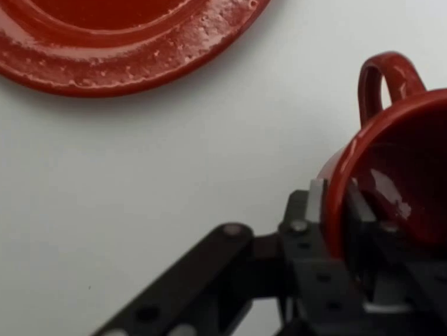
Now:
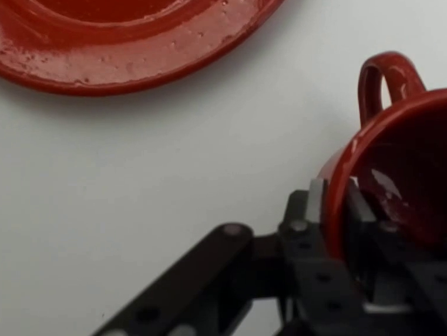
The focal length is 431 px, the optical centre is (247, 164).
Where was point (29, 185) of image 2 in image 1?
[29, 173]
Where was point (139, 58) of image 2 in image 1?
[127, 65]
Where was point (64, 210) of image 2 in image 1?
[60, 196]
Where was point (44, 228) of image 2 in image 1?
[43, 211]
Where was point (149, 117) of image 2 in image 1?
[136, 116]
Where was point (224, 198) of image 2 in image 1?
[198, 191]
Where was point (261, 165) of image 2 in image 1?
[232, 164]
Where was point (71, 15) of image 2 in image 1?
[68, 21]
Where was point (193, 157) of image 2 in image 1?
[173, 154]
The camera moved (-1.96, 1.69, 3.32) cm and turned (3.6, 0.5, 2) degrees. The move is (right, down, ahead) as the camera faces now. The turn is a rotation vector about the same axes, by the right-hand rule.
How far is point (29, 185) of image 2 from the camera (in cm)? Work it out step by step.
Match in image 1: (29, 173)
Lens distortion: small
Without the rotation = (29, 173) rotated by (-3.6, -0.5, -2) degrees = (24, 208)
Parallax in y = 208 - 185 = 23 px
Pixels from centre = 208 - 164 = 44 px
Depth = (focal length × move down - pixels from centre × move ahead) / parallax = (431 × 1.69 - 44 × 3.32) / 23 = (728.39 - 146.08) / 23 = 582.31 / 23 = 25.3 cm
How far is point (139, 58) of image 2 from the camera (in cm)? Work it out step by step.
Match in image 1: (127, 65)
Lens distortion: small
Without the rotation = (127, 65) rotated by (-3.6, -0.5, -2) degrees = (122, 97)
Parallax in y = 97 - 58 = 39 px
Pixels from centre = 97 - 164 = -67 px
Depth = (focal length × move down - pixels from centre × move ahead) / parallax = (431 × 1.69 - (-67) × 3.32) / 39 = (728.39 - (-222.44)) / 39 = 950.83 / 39 = 24.4 cm
